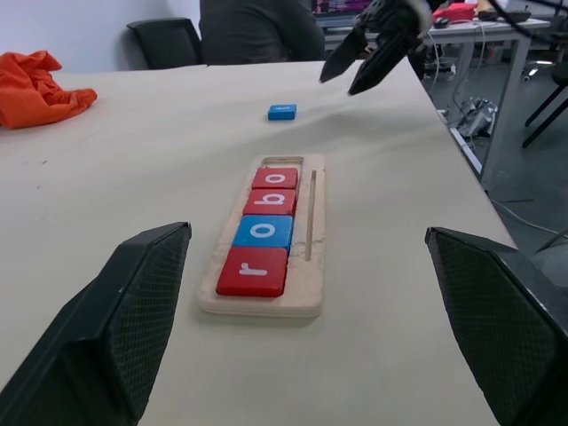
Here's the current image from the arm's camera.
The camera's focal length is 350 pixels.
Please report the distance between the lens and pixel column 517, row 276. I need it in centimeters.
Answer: Around 6.6 cm.
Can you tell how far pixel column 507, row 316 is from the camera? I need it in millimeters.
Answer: Around 66 mm.
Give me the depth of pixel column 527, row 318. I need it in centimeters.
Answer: Roughly 6.1 cm.
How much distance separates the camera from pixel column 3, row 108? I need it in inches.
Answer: It's roughly 15.6 in from the lens.
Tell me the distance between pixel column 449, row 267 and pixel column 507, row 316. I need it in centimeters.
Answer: About 2.4 cm, straight-line.
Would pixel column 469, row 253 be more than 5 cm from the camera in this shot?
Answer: Yes
